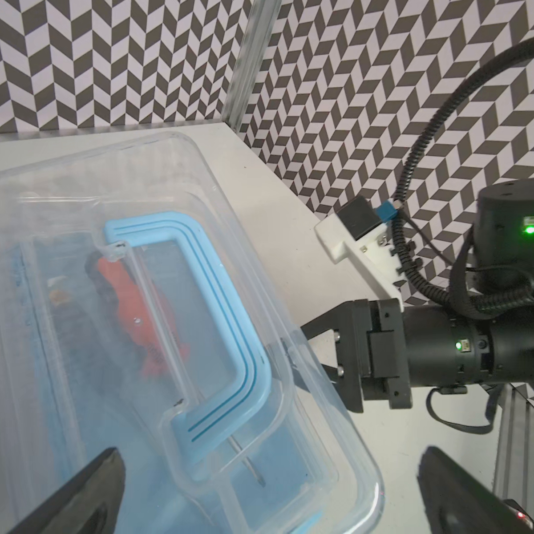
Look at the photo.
does the gripper's pointing line pass within 47 millimetres of the blue handle at pixel (221,323) -> Yes
Tool tip moves 130 millimetres along its heading. Still short of the blue handle at pixel (221,323) afterwards? -> No
